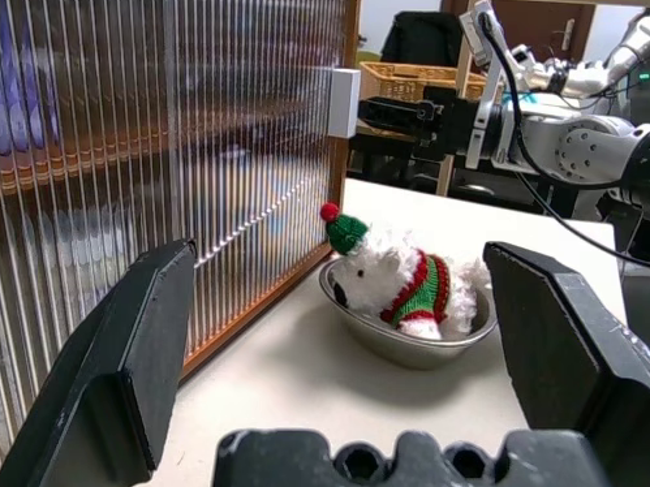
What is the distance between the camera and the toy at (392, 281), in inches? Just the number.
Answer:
15.9
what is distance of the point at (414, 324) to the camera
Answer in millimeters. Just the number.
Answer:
384
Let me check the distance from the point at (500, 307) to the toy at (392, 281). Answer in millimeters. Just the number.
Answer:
297
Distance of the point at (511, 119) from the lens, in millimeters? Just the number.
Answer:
430
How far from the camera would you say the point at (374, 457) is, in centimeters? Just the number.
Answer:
6.1
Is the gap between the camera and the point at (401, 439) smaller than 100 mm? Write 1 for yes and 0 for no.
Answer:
1
